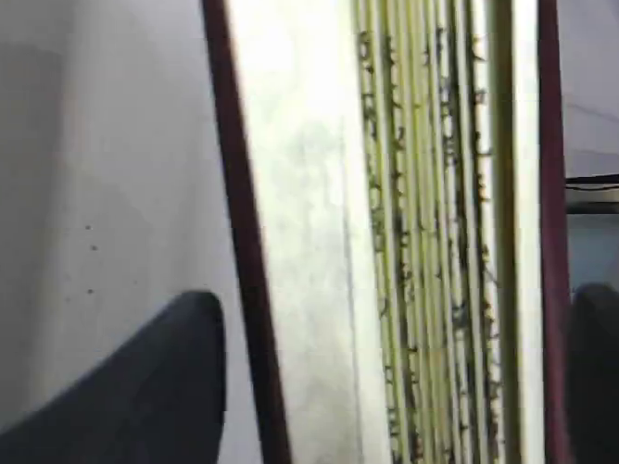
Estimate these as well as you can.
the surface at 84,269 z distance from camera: 20cm
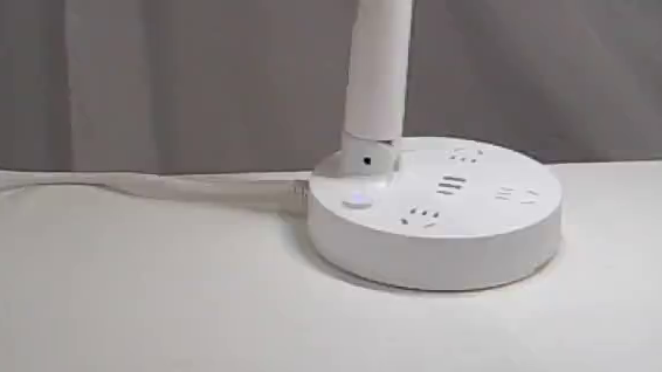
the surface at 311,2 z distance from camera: 137cm
